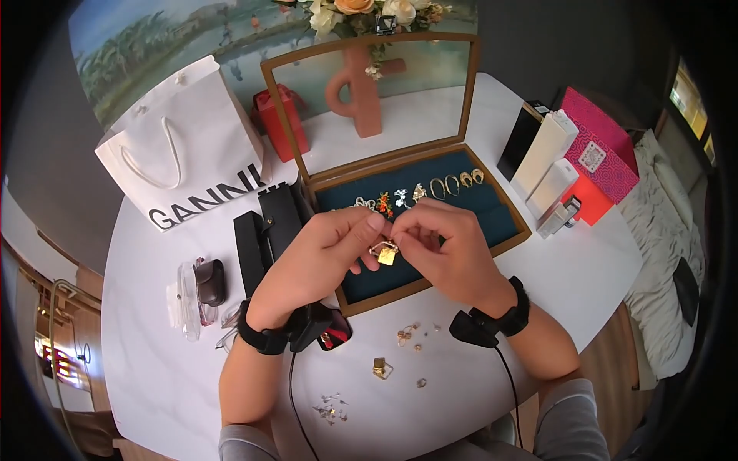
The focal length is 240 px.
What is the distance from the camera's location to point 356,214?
22.4cm

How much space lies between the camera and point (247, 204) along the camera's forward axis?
1.499 feet

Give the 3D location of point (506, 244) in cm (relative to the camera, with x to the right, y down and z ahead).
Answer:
(25.8, 3.1, 36.6)

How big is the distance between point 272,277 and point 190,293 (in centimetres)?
33.6

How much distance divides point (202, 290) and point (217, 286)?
3.2 cm

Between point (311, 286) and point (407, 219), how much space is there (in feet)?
0.354

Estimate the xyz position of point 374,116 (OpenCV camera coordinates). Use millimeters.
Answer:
(27, -252, 493)

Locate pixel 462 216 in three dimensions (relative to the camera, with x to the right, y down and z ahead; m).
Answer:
(0.088, -0.009, 0.196)

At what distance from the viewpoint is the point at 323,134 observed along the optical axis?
55.0 cm

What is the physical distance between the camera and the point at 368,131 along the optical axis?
531mm

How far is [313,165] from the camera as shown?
1.638ft

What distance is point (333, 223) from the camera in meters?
0.206

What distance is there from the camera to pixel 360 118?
19.46 inches

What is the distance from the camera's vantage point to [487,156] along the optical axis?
485 millimetres

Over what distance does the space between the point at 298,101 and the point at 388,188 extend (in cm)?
29.2

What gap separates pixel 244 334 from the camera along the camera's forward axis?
0.191m

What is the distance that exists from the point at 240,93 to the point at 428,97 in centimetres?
50.2

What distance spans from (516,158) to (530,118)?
0.325ft
